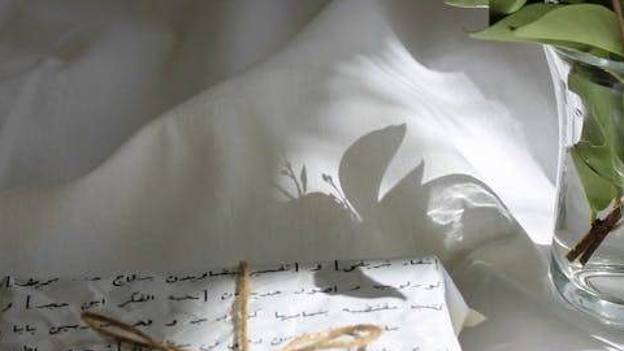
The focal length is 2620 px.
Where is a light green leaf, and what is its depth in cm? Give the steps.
Location: (559, 27)
Endpoints: (472, 31), (618, 30)
Size in pixels = √((618 - 472)² + (31 - 30)²) = 146 px
Actual size ≈ 5.2 cm
Depth = focal length · actual size / size in pixels = 2620 · 5.2 / 146 = 93.3 cm
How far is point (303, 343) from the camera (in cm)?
92.9
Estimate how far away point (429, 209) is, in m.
1.03
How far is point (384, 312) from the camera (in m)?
0.95
